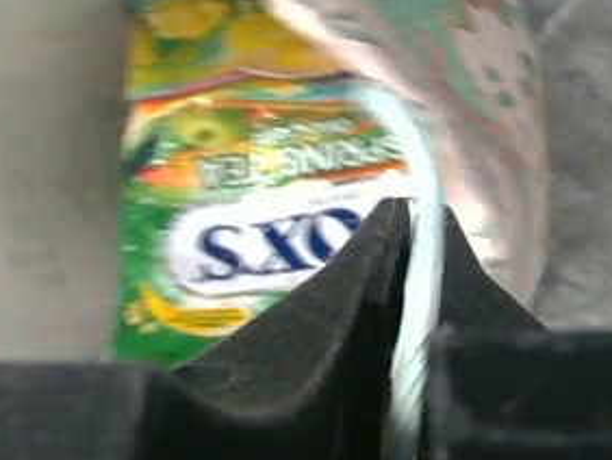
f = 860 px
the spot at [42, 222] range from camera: 349 mm
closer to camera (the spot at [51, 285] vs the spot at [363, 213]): the spot at [363, 213]
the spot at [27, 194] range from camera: 346 mm
